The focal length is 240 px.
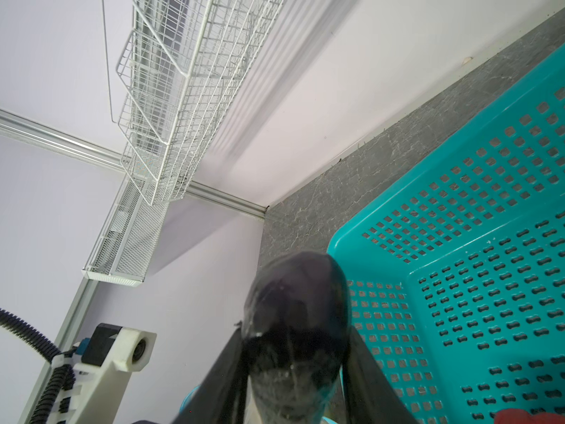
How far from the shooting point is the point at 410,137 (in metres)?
0.358

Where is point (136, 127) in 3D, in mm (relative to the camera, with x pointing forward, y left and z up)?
(489, 291, 161)

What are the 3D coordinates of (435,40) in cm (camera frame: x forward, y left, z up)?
(31.0, -21.1, 22.1)

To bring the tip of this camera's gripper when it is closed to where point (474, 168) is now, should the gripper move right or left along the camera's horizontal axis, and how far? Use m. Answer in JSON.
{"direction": "right", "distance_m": 0.160}

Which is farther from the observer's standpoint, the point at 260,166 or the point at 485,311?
the point at 260,166

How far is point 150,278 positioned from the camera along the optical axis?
64.8cm

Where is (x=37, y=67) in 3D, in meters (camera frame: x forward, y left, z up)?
(0.458, 0.454, 0.252)

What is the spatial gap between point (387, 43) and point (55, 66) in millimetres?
580

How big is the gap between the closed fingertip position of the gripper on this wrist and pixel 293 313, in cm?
2.9

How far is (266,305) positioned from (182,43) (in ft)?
1.337

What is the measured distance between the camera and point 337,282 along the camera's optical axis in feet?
0.268

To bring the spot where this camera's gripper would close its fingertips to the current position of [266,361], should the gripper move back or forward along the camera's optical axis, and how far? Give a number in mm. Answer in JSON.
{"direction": "back", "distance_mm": 22}

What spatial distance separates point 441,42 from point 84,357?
526mm

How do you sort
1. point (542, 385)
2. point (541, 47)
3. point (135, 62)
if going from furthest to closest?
1. point (135, 62)
2. point (541, 47)
3. point (542, 385)

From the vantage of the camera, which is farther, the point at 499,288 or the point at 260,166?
the point at 260,166

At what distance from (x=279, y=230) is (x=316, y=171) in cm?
18.5

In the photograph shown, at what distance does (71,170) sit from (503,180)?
0.835 metres

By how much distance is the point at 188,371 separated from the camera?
63.4 cm

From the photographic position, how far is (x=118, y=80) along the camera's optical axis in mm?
456

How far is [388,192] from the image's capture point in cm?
23.2

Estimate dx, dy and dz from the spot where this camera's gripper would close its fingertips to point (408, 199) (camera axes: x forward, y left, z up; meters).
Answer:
(0.129, -0.119, 0.059)

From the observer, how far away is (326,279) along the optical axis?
3.17 inches

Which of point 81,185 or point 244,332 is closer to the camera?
point 244,332

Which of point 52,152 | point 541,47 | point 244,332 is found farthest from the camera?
point 52,152

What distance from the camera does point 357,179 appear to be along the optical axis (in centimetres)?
43.7

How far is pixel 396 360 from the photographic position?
0.765ft

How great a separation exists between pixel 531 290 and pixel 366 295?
0.141 metres
